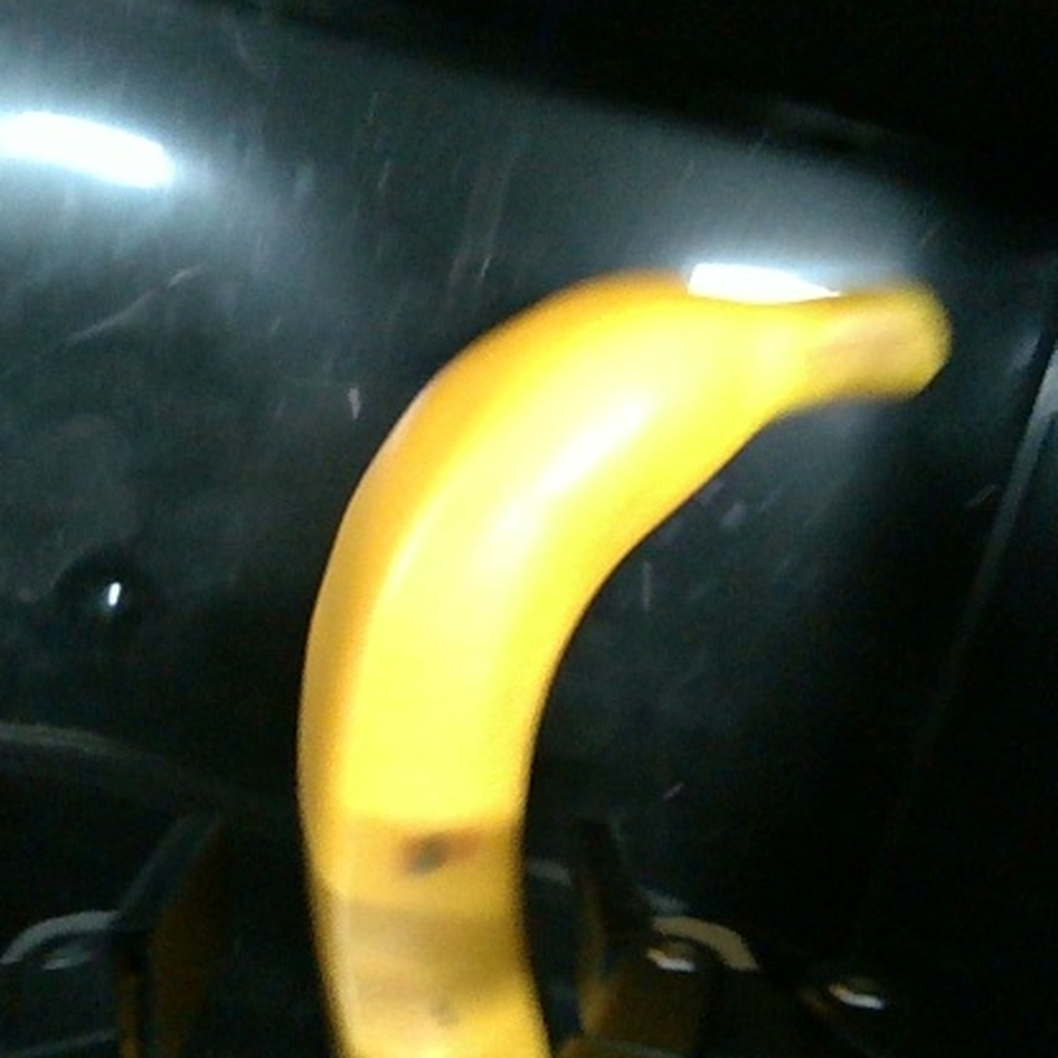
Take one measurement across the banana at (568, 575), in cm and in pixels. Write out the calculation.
True span ≈ 12.1 cm
Opposite edges: (330, 1012), (719, 299)
Apparent span = √((719 - 330)² + (1012 - 299)²) = 812 px
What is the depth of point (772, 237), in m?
0.162
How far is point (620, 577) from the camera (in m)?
0.172
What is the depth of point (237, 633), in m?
0.176
